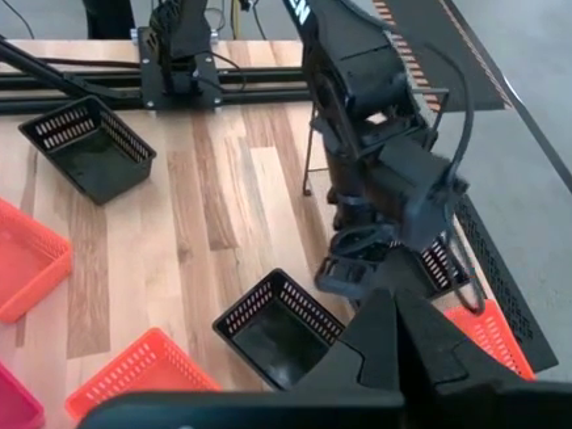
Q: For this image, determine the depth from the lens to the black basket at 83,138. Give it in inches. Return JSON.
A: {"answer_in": 26.1}
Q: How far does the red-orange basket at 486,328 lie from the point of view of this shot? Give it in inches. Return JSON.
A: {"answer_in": 21.1}
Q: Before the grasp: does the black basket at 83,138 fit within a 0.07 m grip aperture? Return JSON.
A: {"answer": false}
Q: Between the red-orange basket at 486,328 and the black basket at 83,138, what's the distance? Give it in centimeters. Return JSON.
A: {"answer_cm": 66.3}
